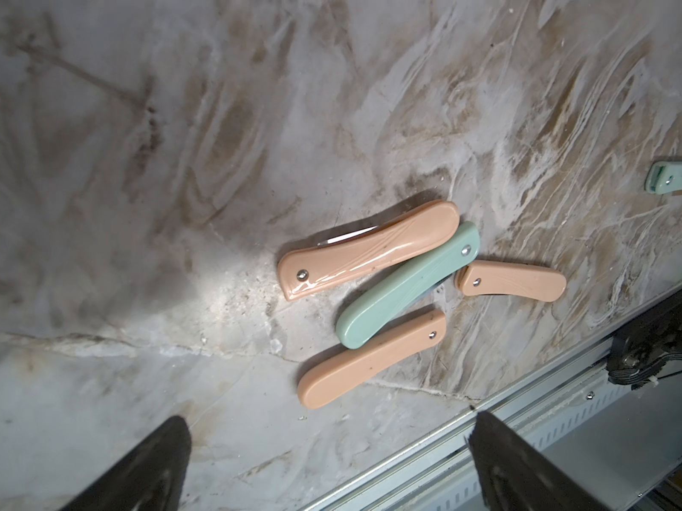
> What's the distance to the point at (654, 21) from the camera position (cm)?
~17.6 cm
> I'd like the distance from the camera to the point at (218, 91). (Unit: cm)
~10.6 cm
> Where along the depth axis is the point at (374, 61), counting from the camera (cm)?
~12.4 cm
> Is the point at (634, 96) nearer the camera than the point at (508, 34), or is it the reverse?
The point at (508, 34)
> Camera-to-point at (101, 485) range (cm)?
~6.3 cm
